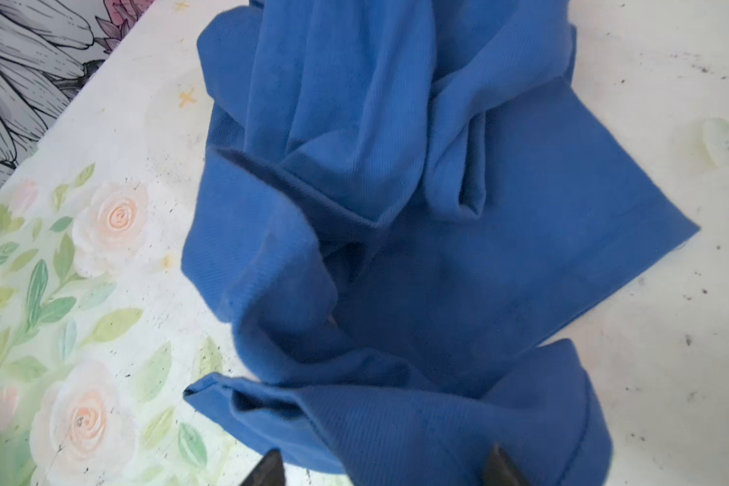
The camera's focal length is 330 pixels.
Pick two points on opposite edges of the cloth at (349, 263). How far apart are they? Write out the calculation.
True size: about 27.1 cm
Endpoints: (182, 263), (652, 263)
Size in pixels = 652 - 182 = 470 px
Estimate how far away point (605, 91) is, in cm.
24.3
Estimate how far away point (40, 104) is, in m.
0.41
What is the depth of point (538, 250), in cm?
22.2
